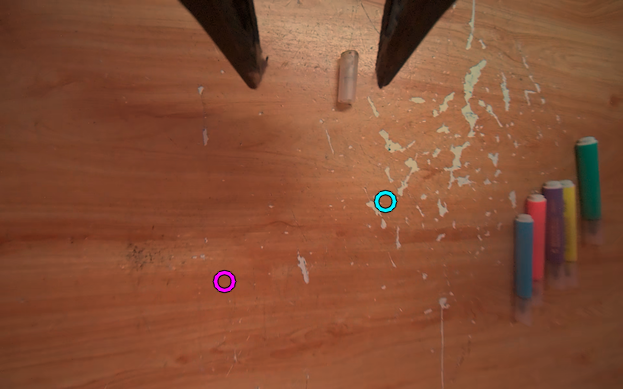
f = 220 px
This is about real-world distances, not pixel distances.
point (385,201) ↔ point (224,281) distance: 170 mm
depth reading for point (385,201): 221 mm
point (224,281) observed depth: 199 mm
